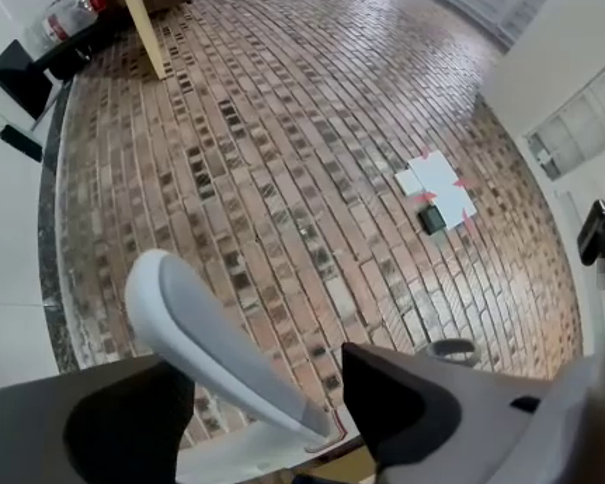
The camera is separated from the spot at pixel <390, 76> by 91 cm.
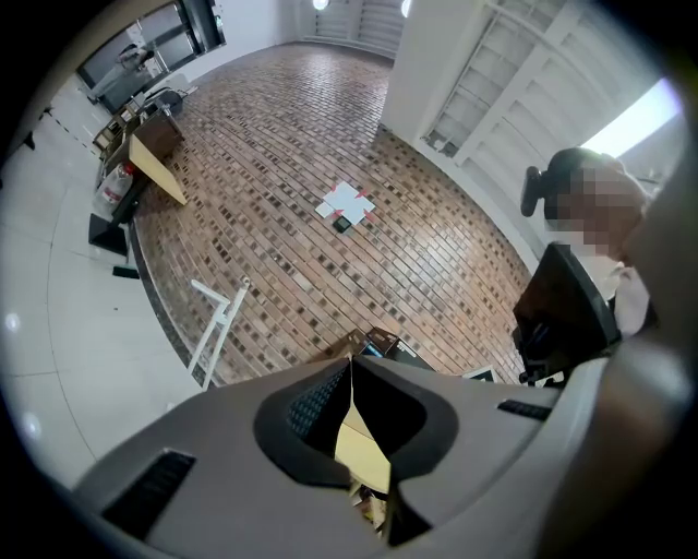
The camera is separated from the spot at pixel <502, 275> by 107 cm.
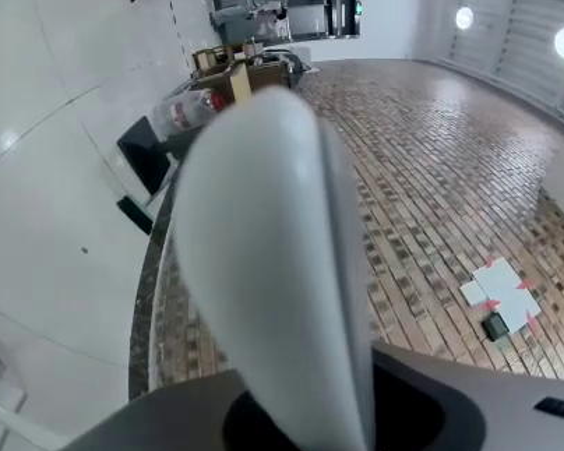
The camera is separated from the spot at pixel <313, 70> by 367 cm.
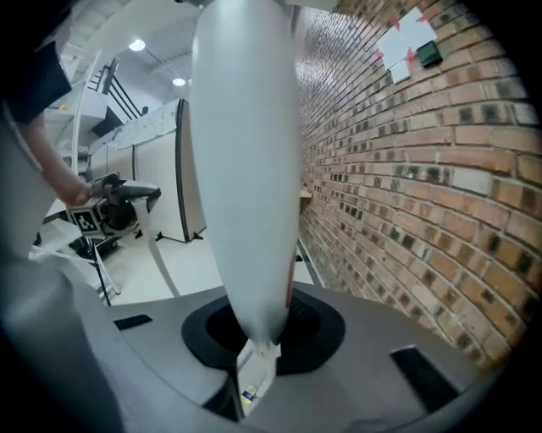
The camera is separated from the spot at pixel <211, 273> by 109 cm.
